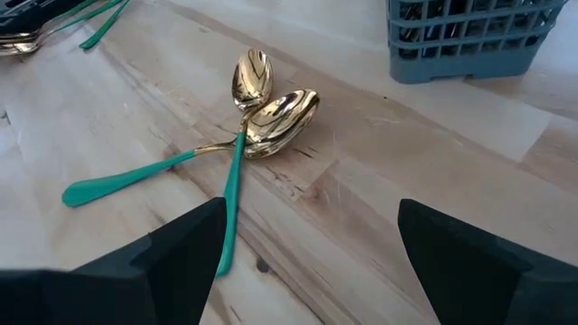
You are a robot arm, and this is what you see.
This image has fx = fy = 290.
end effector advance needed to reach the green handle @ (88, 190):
0.100 metres
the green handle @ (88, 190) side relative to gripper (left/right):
left
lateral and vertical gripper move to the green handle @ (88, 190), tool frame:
0.159 metres left; 0.042 metres down
